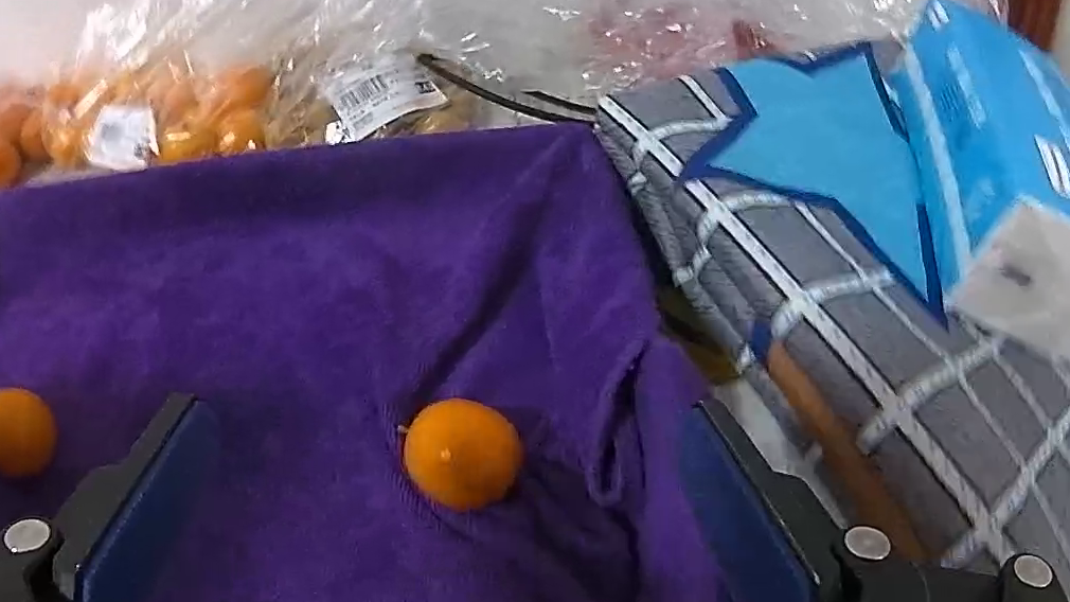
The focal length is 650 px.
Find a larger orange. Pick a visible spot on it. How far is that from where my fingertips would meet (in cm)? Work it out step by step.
Where the fingertips would meet: at (449, 409), depth ≈ 12.9 cm
Larger orange: at (464, 452), depth ≈ 17.0 cm
Ahead = object depth − fingertip depth = 17.0 − 12.9 = 4.1 cm
Right of the fingertips ≈ 0.4 cm
Down from the fingertips ≈ 2.4 cm
Straight-line distance = √(ahead² + right² + down²) = √(4.1² + 0.4² + 2.4²) = 4.8 cm
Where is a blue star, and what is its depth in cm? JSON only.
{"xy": [817, 131], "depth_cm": 23.6}
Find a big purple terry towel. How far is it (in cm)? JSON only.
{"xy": [323, 294], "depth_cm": 25.7}
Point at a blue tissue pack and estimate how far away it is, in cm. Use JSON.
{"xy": [982, 107], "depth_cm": 17.3}
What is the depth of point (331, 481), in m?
0.192
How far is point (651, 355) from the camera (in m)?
0.177
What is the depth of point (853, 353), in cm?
15.0
